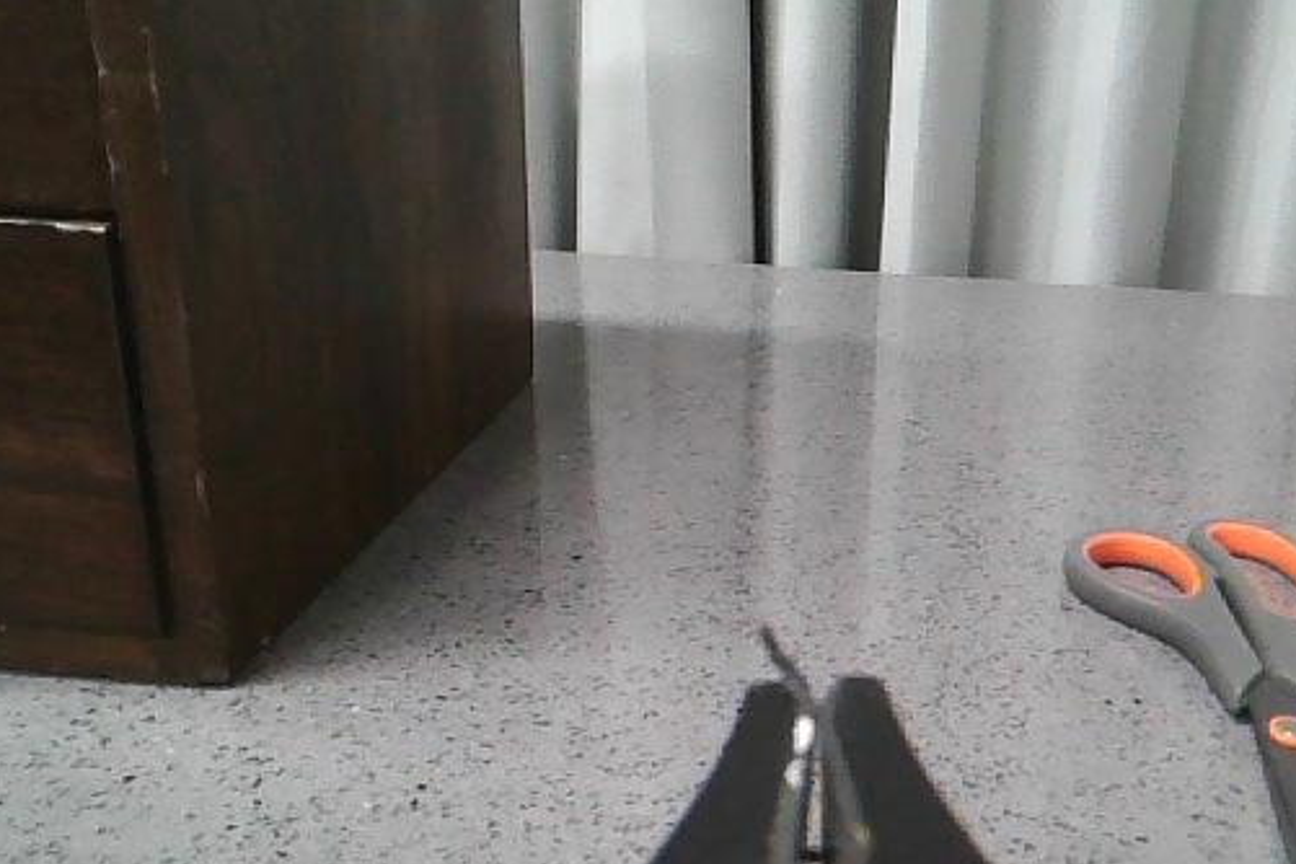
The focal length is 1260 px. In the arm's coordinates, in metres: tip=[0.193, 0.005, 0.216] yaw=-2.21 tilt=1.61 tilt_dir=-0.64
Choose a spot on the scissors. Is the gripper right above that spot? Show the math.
Scissors: pixel (1255, 697)
Going straight down, the gripper lands: below the image
Offset right in the image ≈ 0.105 m
Offset up in the image ≈ 0.175 m
Image right, in the arm's axes = (cos(yaw), sin(yaw)) = (cos(-2.21), sin(-2.21)) = (-0.597, -0.803)
Image up, in the arm's axes = (-sin(yaw), cos(yaw)) = (0.803, -0.597)
Move = offset right * image right + offset up * image up = 0.105 * (-0.597, -0.803) + 0.175 * (0.803, -0.597) = (0.078, -0.189) m
New position = tip + move = (0.193, 0.005) + (0.078, -0.189) = (0.271, -0.184) m
Distance to move = sqrt(0.078^2 + (-0.189)^2) = 0.204 m
Lined up (within 0.02 m)? 0.204 >= 0.02, so no
